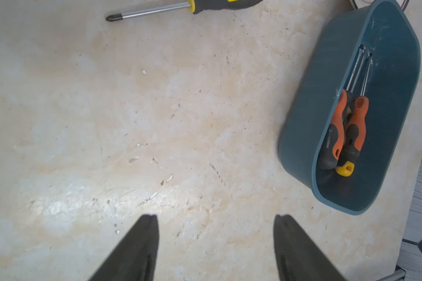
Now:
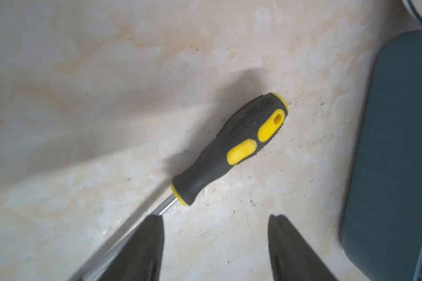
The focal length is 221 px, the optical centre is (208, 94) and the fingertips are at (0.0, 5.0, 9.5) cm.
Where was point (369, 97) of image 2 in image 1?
[318, 48]
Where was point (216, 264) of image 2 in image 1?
[192, 85]
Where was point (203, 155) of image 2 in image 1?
out of view
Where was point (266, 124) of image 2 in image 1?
out of view
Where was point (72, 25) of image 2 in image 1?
out of view
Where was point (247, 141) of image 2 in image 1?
out of view
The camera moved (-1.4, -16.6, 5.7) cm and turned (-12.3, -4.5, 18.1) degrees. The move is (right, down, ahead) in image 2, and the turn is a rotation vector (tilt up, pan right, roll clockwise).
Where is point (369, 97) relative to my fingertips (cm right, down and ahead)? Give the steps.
Same point in image 1: (318, 48)
Lens distortion: small
Corrected for the turn = (318, 48) rotated by (12.3, 4.5, -18.1) degrees = (321, -48)
Disparity in y = -48 − 97 = -145 px
Pixels from centre = -48 − 94 = -142 px
Depth = (focal length × move down − pixels from centre × move ahead) ÷ disparity = (221 × (-16.6) − (-142) × 5.7) ÷ (-145) = (-3668.6 − (-809.4)) ÷ (-145) = -2859.2 ÷ (-145) = 19.7 cm
Right of the camera = (x − centre x) × depth ÷ focal length = (369 − 208) × 19.7 ÷ 221 = 14.4 cm
Down from the camera = (y − centre y) × depth ÷ focal length = (97 − 94) × 19.7 ÷ 221 = 0.3 cm
Offset = (right, down, depth) − fingertips = (14.4, 0.3, 19.7) − (0.0, 5.0, 9.5) = (14.4, -4.7, 10.2) cm
Is that point where the fingertips would close? no
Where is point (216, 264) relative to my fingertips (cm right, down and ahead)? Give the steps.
Same point in image 1: (192, 85)
Lens distortion: small
Corrected for the turn = (192, 85) rotated by (12.3, 4.5, -18.1) degrees = (199, 40)
Disparity in y = 40 − 264 = -224 px
Pixels from centre = 40 − 94 = -54 px
Depth = (focal length × move down − pixels from centre × move ahead) ÷ disparity = (221 × (-16.6) − (-54) × 5.7) ÷ (-224) = (-3668.6 − (-307.8)) ÷ (-224) = -3360.8 ÷ (-224) = 15.0 cm
Right of the camera ≈ 0.5 cm
Down from the camera ≈ 10.8 cm
Offset = (right, down, depth) − fingertips = (0.5, 10.8, 15.0) − (0.0, 5.0, 9.5) = (0.5, 5.8, 5.5) cm
Is that point where the fingertips would close? no
